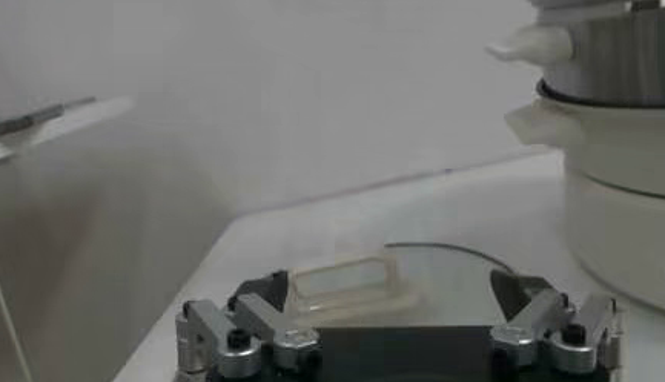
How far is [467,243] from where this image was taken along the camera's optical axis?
503 millimetres

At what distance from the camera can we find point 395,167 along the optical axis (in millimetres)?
735

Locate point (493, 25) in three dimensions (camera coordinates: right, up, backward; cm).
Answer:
(21.4, 22.0, -65.1)

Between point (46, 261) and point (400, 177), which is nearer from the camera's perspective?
point (400, 177)

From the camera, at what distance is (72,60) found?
2.445ft

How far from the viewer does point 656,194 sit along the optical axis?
0.295 m

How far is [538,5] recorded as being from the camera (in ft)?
1.168

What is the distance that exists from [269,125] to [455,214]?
1.005 ft

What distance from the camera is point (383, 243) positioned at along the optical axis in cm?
55.5

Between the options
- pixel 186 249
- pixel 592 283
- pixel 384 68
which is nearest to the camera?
pixel 592 283

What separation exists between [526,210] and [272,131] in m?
0.375

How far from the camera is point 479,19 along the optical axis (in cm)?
65.0

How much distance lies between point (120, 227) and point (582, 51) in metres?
0.731

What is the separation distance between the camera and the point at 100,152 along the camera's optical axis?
788 millimetres

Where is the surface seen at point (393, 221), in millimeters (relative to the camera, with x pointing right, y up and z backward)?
(74, -36, -603)

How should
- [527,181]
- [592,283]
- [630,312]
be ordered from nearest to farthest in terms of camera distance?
[630,312] → [592,283] → [527,181]

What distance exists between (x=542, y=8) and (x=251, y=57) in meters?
0.452

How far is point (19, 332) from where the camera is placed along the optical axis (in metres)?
0.921

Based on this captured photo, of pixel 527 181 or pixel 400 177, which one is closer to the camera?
pixel 527 181

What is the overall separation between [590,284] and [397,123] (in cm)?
38.4

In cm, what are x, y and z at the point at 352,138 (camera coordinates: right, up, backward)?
(2.9, 7.6, -72.9)

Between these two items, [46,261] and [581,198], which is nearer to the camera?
[581,198]

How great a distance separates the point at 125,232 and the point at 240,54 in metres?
0.346
